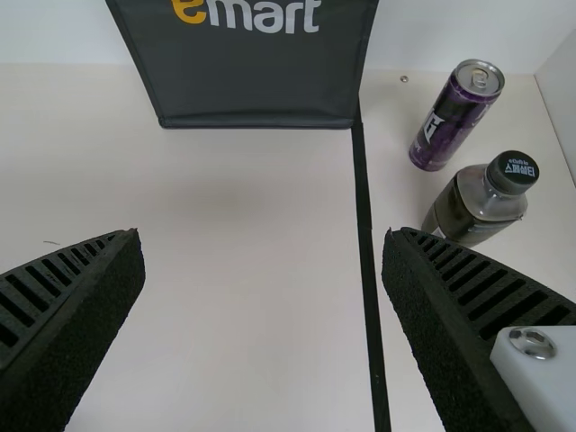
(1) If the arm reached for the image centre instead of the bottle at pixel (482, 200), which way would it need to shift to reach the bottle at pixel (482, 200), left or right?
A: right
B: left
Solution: A
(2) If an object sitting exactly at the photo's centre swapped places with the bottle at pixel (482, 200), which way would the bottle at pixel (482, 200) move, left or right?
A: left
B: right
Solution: A
